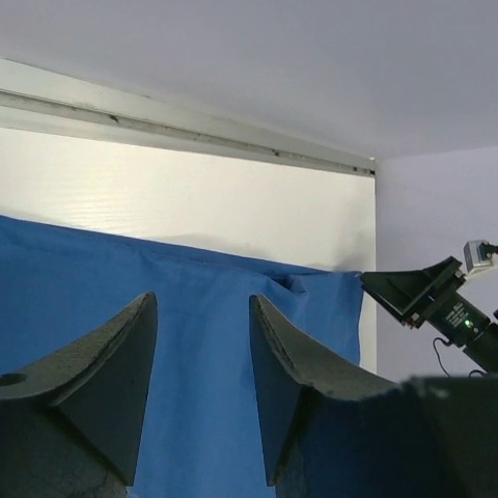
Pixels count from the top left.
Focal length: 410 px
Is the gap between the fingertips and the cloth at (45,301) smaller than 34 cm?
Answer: yes
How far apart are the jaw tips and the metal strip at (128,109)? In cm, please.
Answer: From the fingertips, the distance to the metal strip at (128,109) comes to 24.4 cm.
